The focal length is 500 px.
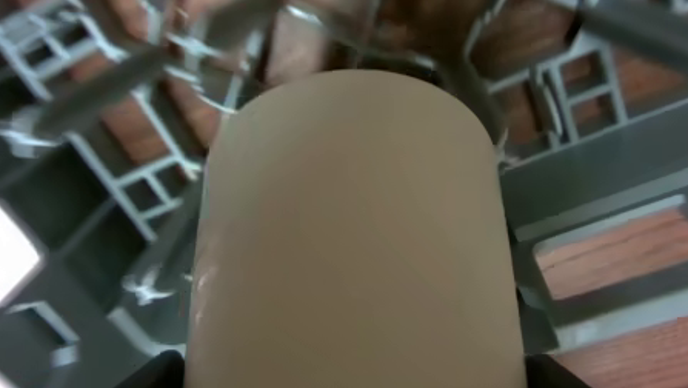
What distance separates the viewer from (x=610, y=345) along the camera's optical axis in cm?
27.1

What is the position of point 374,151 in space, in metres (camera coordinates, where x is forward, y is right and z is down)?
(0.086, 0.005, -0.007)

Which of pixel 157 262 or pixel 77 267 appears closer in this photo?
pixel 157 262

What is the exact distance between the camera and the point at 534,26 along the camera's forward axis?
184 millimetres

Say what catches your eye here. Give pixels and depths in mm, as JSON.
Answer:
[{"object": "cream cup", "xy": [350, 277], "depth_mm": 78}]

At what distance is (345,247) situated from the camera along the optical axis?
0.080m

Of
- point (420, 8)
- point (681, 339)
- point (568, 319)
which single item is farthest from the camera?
point (681, 339)

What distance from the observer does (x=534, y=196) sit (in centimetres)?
18.2

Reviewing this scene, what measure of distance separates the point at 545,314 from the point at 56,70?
199mm

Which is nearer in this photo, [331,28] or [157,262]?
[157,262]

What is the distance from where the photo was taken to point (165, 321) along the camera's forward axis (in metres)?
0.217

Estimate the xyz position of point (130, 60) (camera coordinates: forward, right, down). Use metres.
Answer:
(0.172, -0.073, -0.046)

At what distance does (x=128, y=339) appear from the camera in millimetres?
198

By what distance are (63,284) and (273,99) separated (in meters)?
0.133

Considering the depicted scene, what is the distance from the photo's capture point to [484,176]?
9.8cm

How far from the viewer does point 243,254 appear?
0.084 metres

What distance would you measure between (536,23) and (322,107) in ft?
0.422

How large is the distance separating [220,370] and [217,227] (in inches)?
1.00
